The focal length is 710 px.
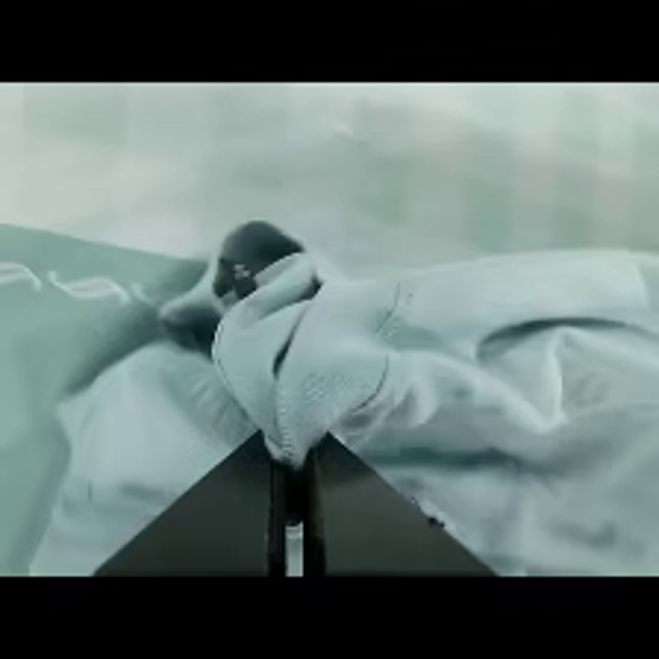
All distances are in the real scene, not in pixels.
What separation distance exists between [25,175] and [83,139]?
0.030 meters

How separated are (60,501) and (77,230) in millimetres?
112

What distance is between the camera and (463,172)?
1.360 feet

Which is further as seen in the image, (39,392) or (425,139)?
(425,139)

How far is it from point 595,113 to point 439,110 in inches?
5.61

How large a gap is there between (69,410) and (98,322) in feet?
0.127

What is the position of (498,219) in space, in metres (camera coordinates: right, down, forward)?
(0.116, -0.074, 0.429)

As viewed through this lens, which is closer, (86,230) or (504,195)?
(86,230)

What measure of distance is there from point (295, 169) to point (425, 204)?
85 mm

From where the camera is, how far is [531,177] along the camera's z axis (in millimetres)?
445

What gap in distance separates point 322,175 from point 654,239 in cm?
28.5

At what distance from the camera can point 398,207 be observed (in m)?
0.388

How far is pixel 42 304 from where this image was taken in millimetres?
287

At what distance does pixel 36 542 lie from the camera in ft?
0.930

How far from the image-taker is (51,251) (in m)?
0.290

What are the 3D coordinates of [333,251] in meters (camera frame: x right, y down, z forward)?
(0.014, -0.046, 0.364)

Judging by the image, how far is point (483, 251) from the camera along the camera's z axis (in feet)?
1.381

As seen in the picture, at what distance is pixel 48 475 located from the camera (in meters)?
0.286

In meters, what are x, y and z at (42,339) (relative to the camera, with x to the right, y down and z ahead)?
(-0.107, 0.000, 0.286)

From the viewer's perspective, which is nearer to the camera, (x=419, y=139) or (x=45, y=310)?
(x=45, y=310)

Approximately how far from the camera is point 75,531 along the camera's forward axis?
0.284 m
